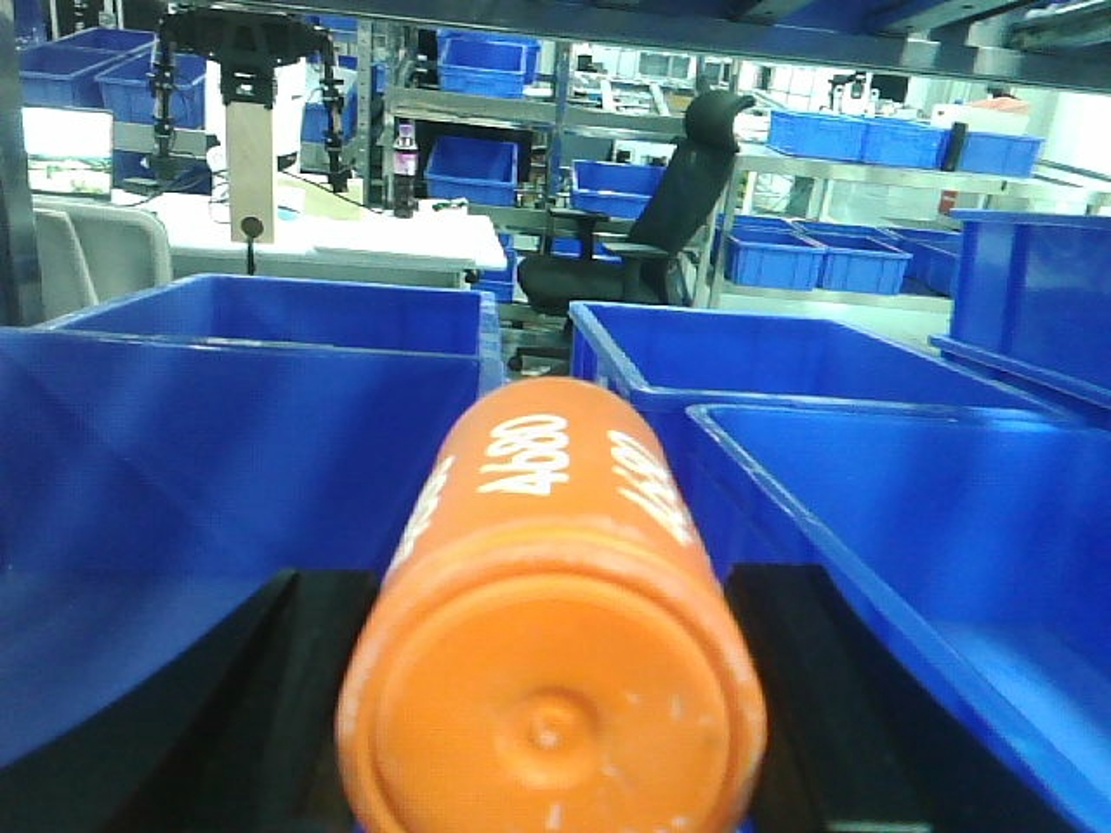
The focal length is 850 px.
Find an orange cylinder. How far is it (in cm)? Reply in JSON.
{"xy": [552, 693], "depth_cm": 9.2}
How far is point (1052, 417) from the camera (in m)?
0.63
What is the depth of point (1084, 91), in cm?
94.1
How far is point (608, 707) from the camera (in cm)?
9.2
